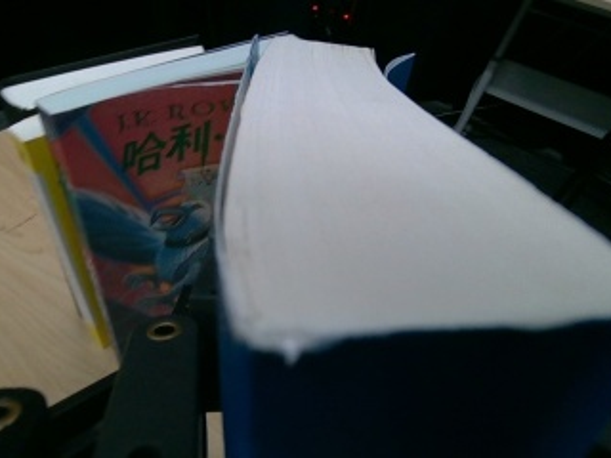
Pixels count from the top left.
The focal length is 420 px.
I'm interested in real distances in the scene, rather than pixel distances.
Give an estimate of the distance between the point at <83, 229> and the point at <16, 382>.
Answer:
0.189 metres
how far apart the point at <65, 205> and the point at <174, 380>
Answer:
0.192 metres
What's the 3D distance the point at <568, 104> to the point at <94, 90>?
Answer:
1.900 metres
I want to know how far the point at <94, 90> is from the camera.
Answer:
0.188 metres
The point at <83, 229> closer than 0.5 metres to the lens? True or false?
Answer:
true
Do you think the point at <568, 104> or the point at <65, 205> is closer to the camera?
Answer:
the point at <65, 205>
